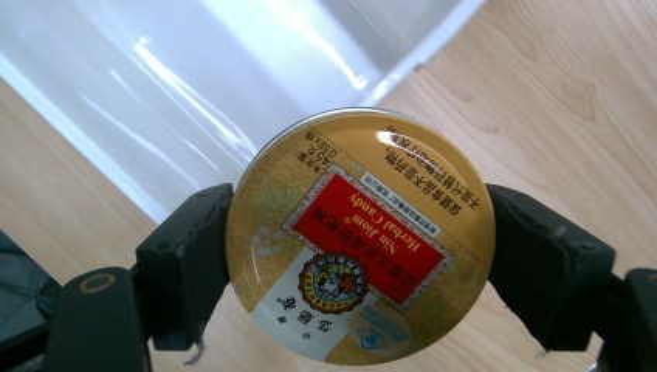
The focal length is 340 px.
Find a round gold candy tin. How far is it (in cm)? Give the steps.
Pixel: (361, 233)
Edge pixels: (228, 236), (493, 236)
Span in the image = 493 - 228 = 265 px
Actual span ≈ 6.1 cm
Depth = focal length * actual span / span in the image = 340 * 6.1 / 265 = 7.8 cm
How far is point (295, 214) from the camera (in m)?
0.07
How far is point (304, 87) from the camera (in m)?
0.26
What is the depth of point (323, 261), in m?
0.08
